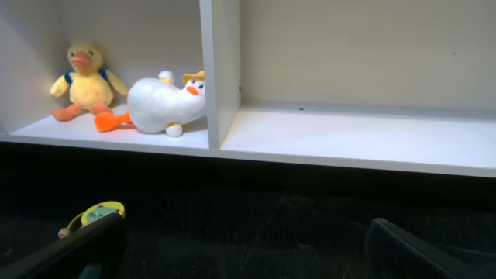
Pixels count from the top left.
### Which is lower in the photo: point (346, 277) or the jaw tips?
In the photo, point (346, 277) appears lower than the jaw tips.

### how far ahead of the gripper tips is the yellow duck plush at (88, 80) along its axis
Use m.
The yellow duck plush at (88, 80) is 0.336 m ahead.

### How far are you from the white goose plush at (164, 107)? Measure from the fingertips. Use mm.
I'd put it at 271 mm.

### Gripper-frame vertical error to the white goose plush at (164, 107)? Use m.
The TCP, moving up or down in the end effector's frame to center on the white goose plush at (164, 107), needs to go 0.045 m down.

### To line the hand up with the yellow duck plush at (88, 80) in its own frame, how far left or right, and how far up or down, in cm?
To center the yellow duck plush at (88, 80) on the tool axis, the gripper moves 26.8 cm to the left and 3.5 cm down.

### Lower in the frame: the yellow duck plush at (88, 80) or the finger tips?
In the frame, the finger tips appear lower than the yellow duck plush at (88, 80).

